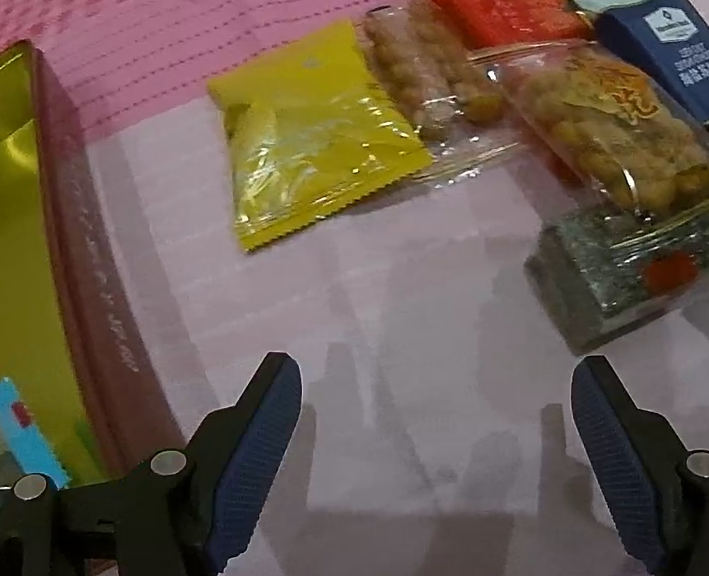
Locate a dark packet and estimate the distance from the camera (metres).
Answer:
[629,267], 0.130 metres

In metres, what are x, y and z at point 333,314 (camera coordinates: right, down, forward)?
(-0.007, 0.009, 0.166)

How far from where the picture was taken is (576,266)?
0.137 meters

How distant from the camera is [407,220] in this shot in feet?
0.579

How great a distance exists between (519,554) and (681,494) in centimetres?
7.6

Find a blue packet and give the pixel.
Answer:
[23, 432]

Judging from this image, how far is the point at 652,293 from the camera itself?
0.419ft

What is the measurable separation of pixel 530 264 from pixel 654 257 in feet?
0.145

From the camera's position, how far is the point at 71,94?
0.242 metres

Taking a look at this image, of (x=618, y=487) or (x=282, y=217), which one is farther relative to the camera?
(x=282, y=217)

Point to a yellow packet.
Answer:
(313, 131)

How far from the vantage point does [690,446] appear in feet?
0.422

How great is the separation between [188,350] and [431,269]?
3.48 inches

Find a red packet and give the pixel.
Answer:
(502, 3)

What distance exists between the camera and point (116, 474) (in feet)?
0.341

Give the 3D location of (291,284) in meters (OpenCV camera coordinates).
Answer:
(-0.022, -0.001, 0.173)

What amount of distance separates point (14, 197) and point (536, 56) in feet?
0.824

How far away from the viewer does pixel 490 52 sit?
17.8cm

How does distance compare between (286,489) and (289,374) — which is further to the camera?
(286,489)

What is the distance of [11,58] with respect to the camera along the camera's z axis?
7.63 inches

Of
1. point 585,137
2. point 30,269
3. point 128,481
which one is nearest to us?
point 128,481
